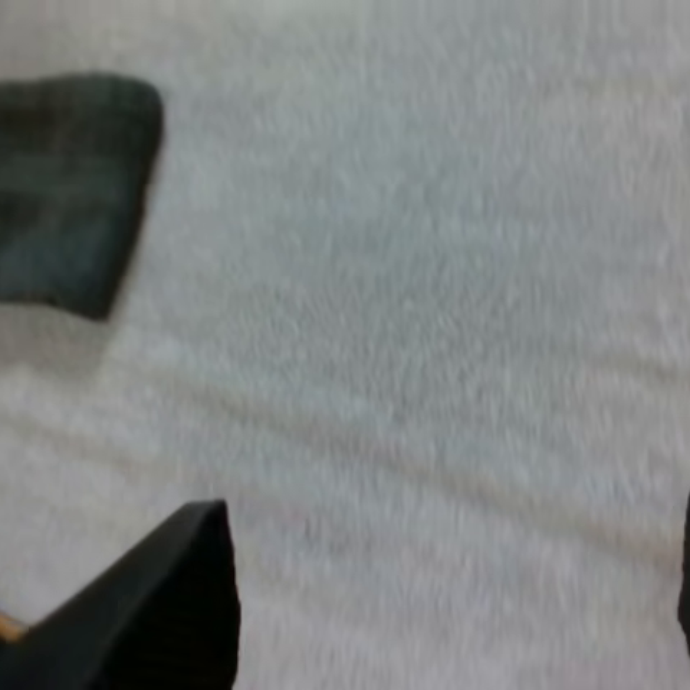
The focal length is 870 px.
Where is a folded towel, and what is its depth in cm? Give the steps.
Position in the image: (59, 186)
Endpoints: (22, 302), (78, 75)
Apparent size = √((78 - 22)² + (302 - 75)²) = 234 px
Physical size ≈ 15.3 cm
Depth = focal length × physical size / apparent size = 870 × 15.3 / 234 = 56.9 cm
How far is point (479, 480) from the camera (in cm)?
40.6
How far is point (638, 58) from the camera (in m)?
0.420
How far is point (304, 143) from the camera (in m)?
0.508
